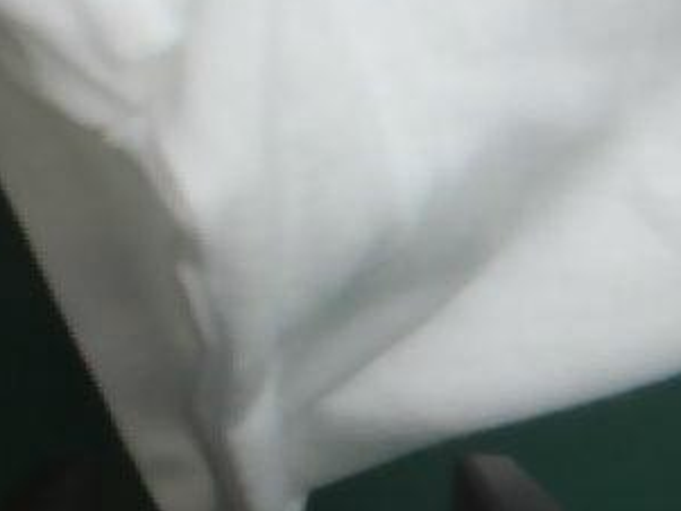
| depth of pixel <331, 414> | 134 mm. |
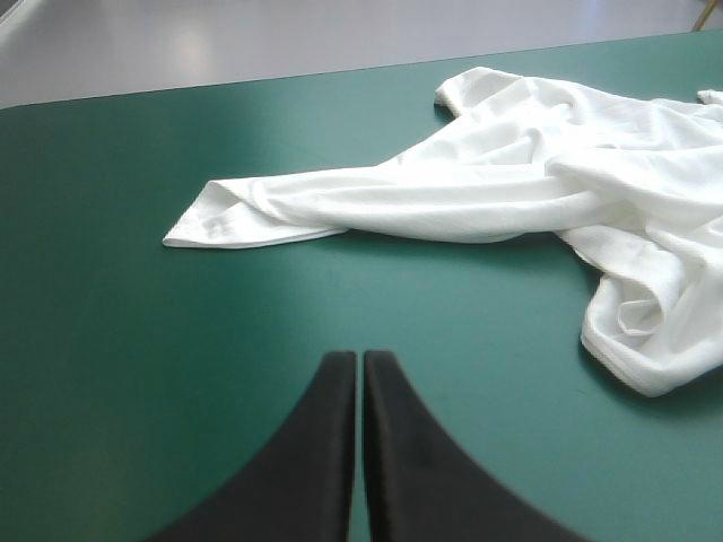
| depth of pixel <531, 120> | 555 mm. |
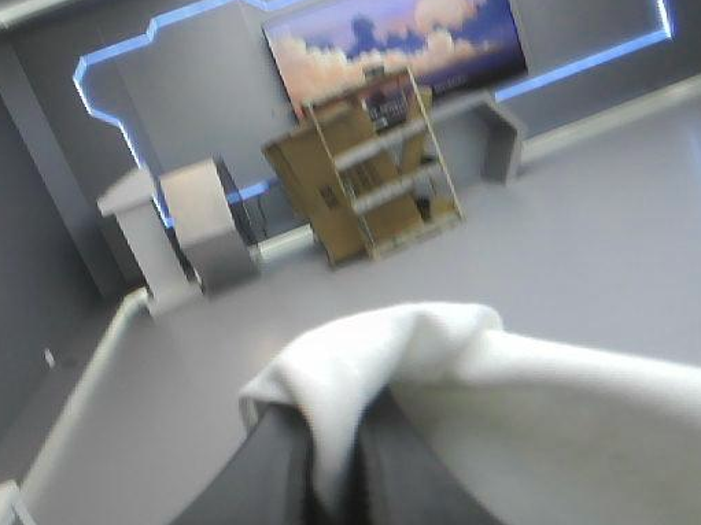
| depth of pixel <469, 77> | 5177 mm. |
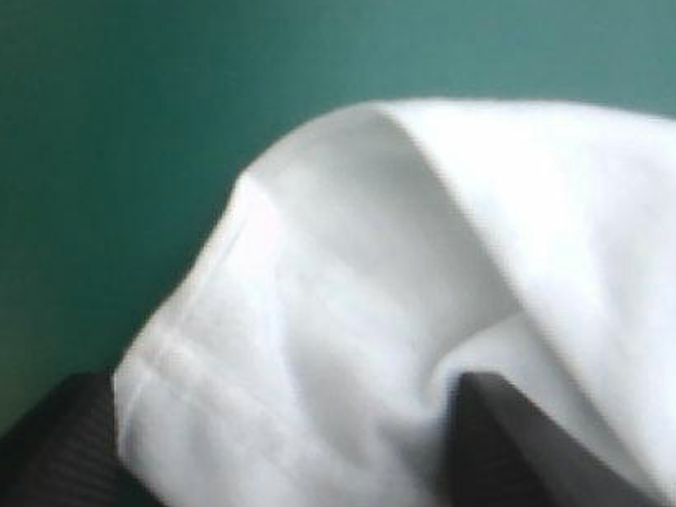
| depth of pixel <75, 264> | 124 mm. |
